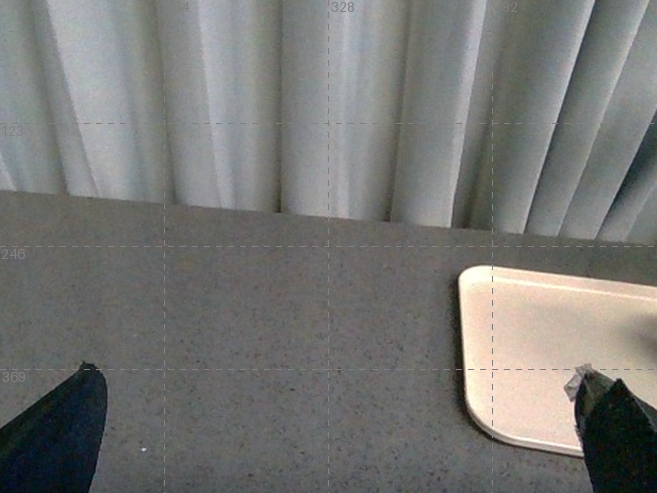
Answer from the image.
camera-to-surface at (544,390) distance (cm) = 45.2
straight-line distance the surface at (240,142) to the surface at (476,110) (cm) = 26.6
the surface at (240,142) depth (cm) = 67.4
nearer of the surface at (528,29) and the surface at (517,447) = surface at (517,447)
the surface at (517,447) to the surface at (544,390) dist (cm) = 6.8
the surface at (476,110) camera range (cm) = 64.5
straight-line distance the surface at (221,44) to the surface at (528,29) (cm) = 30.6
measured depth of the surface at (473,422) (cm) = 41.9
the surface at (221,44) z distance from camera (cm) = 60.2
